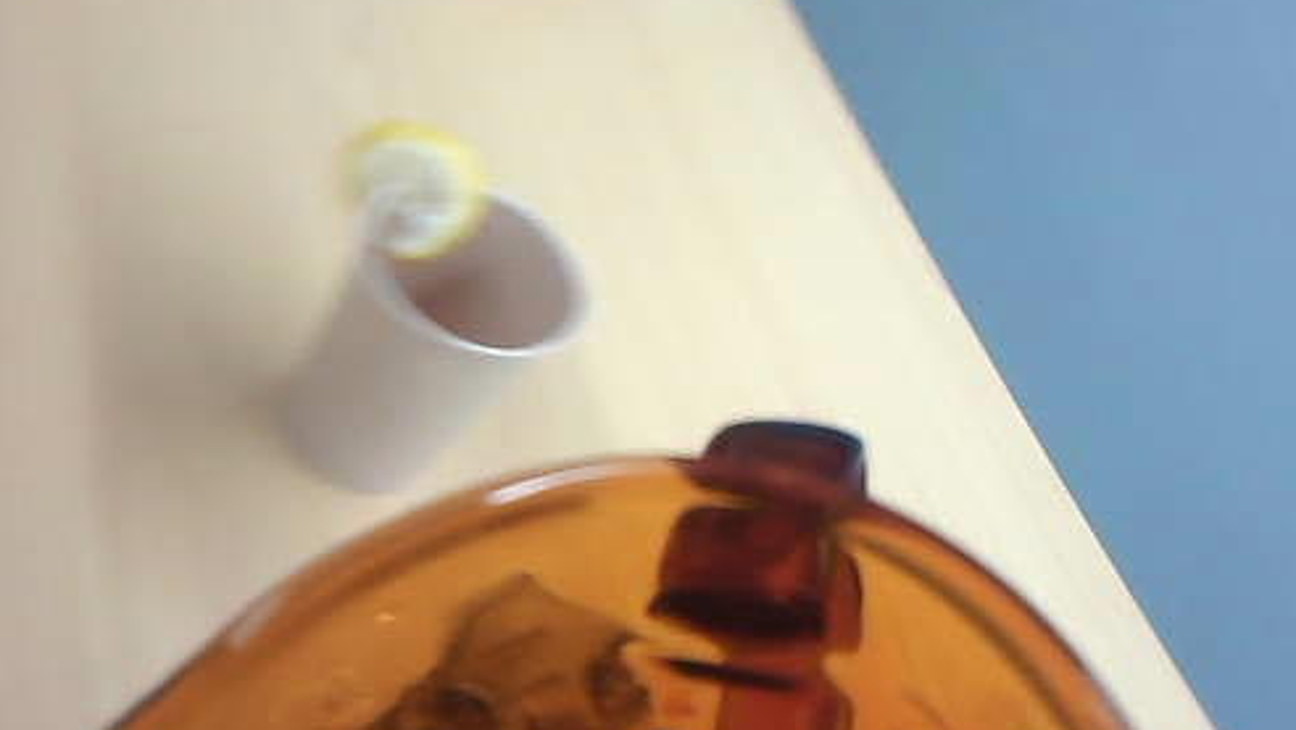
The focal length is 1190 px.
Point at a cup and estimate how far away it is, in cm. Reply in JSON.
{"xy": [422, 341], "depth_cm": 34.9}
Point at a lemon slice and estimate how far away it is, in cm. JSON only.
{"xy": [417, 175], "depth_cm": 37.9}
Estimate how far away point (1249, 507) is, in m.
1.709
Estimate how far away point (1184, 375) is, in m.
1.792
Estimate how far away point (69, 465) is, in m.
0.356
